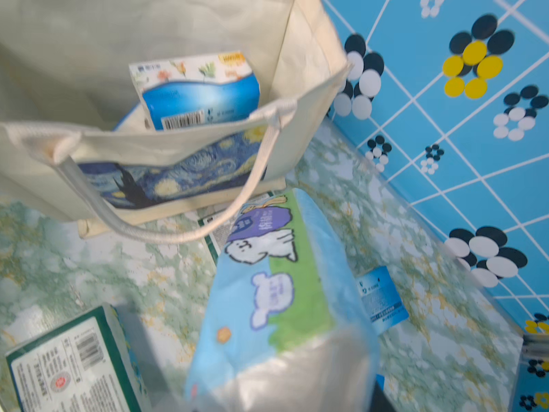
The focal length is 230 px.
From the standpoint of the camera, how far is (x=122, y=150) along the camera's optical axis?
0.635ft

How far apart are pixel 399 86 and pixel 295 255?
54.6cm

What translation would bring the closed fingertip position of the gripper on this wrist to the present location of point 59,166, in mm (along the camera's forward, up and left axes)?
(61, 73, 145)

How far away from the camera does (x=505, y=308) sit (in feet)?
1.844

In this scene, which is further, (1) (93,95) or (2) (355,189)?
(2) (355,189)

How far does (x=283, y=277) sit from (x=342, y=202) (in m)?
0.493

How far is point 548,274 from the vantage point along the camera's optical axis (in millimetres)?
458

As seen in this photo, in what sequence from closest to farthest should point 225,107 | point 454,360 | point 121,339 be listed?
point 225,107 → point 121,339 → point 454,360

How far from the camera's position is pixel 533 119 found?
1.183ft

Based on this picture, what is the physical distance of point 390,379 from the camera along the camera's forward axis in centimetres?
41.9

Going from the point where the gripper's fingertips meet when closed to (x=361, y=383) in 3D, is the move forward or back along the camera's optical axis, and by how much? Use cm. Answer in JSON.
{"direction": "back", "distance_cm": 4.2}

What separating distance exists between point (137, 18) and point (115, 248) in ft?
0.988

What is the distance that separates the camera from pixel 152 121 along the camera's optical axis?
252mm

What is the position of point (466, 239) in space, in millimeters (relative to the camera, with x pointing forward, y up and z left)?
(544, -76, -473)

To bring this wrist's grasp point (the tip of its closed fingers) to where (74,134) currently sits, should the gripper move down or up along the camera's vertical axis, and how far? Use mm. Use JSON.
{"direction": "up", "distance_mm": 90}

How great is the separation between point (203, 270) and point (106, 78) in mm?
292

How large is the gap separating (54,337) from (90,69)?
301 mm

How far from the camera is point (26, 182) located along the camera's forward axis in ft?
0.760

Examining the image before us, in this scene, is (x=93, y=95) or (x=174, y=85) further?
(x=93, y=95)

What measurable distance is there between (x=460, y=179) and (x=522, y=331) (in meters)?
0.415

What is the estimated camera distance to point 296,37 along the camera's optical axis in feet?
1.008

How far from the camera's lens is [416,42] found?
0.422m

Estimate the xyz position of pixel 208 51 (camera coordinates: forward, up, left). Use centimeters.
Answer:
(32.5, 20.3, 9.2)

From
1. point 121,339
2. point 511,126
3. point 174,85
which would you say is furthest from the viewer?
point 511,126

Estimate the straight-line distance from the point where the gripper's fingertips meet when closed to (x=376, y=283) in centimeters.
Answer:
36.8

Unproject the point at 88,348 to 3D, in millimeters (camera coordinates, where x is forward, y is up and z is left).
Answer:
(288, -158, 220)

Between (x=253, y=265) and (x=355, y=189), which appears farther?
(x=355, y=189)
